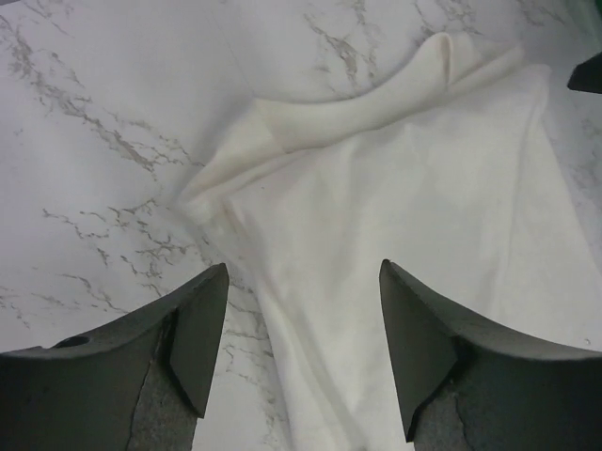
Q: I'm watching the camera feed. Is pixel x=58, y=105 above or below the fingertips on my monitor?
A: Above.
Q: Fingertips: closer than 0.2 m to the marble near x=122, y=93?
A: Yes.
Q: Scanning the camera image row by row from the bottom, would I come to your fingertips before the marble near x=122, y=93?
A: Yes.
